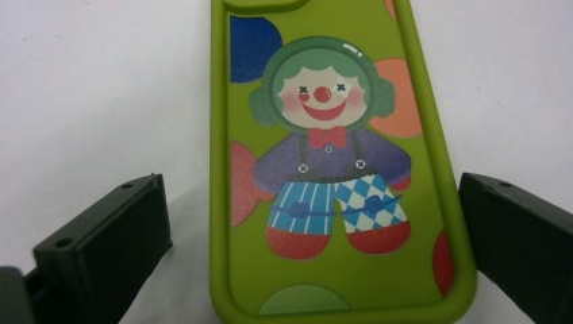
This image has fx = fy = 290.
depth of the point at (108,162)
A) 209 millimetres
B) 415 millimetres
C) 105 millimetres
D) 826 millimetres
C
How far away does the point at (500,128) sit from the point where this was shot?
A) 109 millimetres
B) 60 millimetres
A
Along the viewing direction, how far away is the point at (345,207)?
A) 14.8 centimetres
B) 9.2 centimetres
B
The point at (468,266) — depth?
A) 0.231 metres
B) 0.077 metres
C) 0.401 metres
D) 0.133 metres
B
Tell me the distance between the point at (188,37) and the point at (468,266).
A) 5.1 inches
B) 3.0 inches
A
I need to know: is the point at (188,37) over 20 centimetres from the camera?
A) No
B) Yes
A
